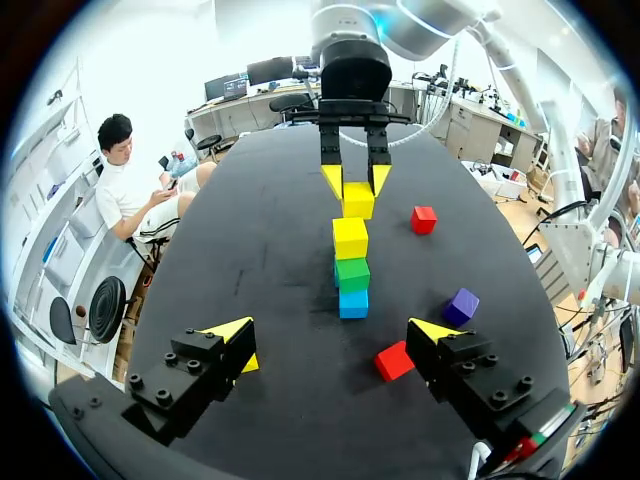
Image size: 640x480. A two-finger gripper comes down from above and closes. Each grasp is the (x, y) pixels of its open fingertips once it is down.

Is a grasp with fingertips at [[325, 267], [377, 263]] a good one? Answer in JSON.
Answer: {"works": true}

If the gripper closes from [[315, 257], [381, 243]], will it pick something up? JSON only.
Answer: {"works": true}

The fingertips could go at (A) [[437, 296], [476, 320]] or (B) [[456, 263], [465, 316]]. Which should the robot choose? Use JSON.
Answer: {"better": "A", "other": "finger_hits_object"}

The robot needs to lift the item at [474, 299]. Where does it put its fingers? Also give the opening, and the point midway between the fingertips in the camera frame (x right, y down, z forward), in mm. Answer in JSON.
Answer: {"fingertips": [[455, 282], [458, 342]], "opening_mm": 82, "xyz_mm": [157, 81, 215]}

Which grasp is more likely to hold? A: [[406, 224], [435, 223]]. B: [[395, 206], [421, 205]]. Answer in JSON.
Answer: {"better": "A", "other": "misses"}

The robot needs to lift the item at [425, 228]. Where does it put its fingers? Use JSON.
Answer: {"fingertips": [[404, 215], [438, 236]]}

